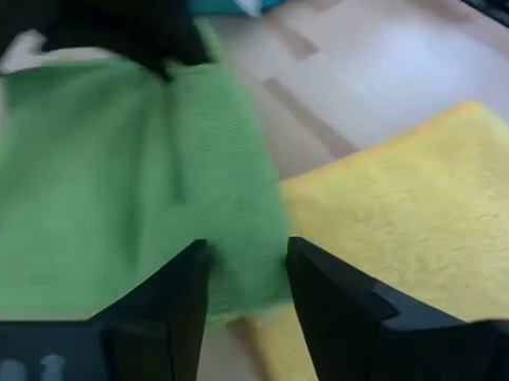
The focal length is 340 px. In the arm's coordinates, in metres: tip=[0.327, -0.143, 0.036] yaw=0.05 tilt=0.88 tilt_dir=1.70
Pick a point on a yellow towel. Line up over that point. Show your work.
Yellow towel: at (426, 210)
Going straight down, the gripper lands at: (246, 258)
Offset right in the image ≈ 0.079 m
Offset up in the image ≈ 0.029 m
Image right, in the arm's axes = (cos(yaw), sin(yaw)) = (cos(0.05), sin(0.05)) = (0.999, 0.050)
Image up, in the arm's axes = (-sin(yaw), cos(yaw)) = (-0.050, 0.999)
Move = offset right * image right + offset up * image up = 0.079 * (0.999, 0.050) + 0.029 * (-0.050, 0.999) = (0.077, 0.033) m
New position = tip + move = (0.327, -0.143) + (0.077, 0.033) = (0.404, -0.110) m
Distance to move = sqrt(0.077^2 + 0.033^2) = 0.084 m
Lined up before moving (within 0.02 m)? 0.084 >= 0.02, so no
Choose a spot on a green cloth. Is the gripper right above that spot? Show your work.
Green cloth: at (124, 170)
Going straight down, the gripper lands at: (246, 258)
Offset right in the image ≈ -0.057 m
Offset up in the image ≈ 0.057 m
Image right, in the arm's axes = (cos(yaw), sin(yaw)) = (cos(0.05), sin(0.05)) = (0.999, 0.050)
Image up, in the arm's axes = (-sin(yaw), cos(yaw)) = (-0.050, 0.999)
Move = offset right * image right + offset up * image up = -0.057 * (0.999, 0.050) + 0.057 * (-0.050, 0.999) = (-0.060, 0.054) m
New position = tip + move = (0.327, -0.143) + (-0.060, 0.054) = (0.267, -0.089) m
Distance to move = sqrt((-0.060)^2 + 0.054^2) = 0.081 m
Lined up (within 0.02 m)? 0.081 >= 0.02, so no
